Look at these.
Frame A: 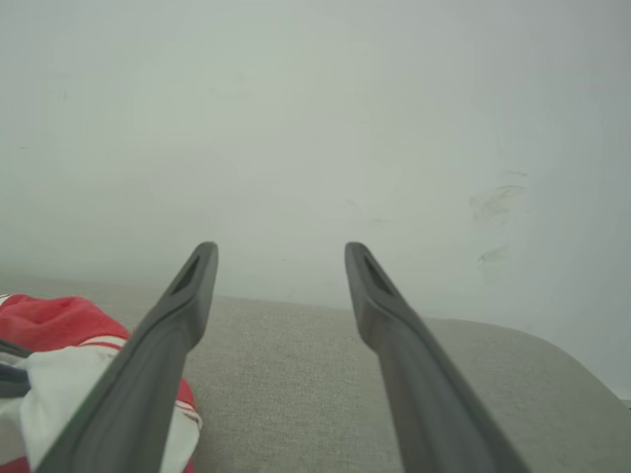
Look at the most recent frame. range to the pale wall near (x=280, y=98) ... 501 mm.
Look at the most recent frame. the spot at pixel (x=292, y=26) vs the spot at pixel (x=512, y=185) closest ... The spot at pixel (x=292, y=26).
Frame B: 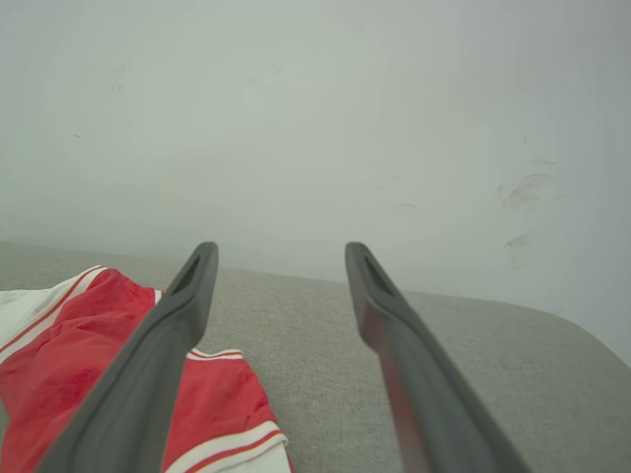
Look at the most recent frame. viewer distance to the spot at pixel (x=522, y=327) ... 409 mm.
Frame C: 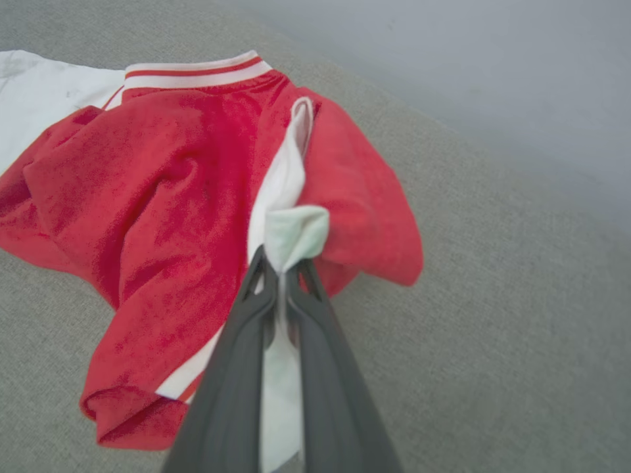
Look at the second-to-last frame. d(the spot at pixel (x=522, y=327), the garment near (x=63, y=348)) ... 479 mm.
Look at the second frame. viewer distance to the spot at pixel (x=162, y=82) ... 542 mm.
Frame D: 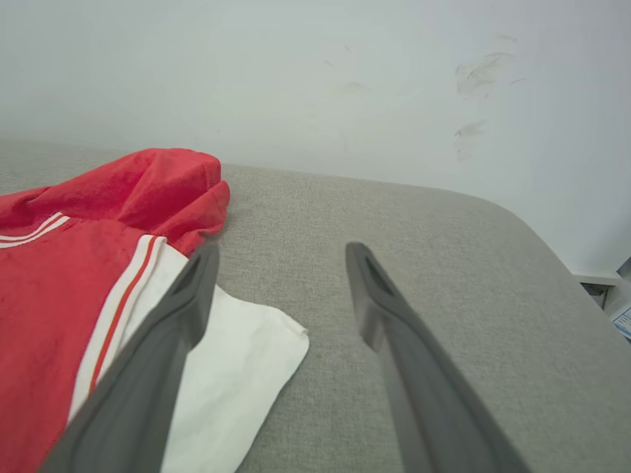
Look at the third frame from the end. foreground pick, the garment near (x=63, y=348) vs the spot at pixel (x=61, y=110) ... The garment near (x=63, y=348).
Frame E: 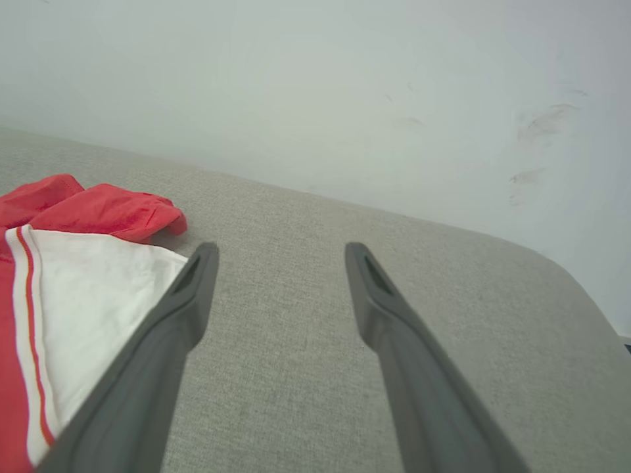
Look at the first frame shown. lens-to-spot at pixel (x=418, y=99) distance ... 508 mm.
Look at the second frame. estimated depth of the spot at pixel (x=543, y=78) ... 523 mm.
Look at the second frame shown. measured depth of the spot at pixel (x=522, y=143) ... 559 mm.
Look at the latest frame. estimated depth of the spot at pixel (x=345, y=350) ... 243 mm.
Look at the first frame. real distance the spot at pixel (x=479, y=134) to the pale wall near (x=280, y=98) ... 319 mm.
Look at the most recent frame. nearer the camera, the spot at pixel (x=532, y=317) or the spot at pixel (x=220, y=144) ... The spot at pixel (x=532, y=317).
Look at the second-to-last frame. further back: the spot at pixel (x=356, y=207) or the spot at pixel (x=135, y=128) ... The spot at pixel (x=135, y=128).
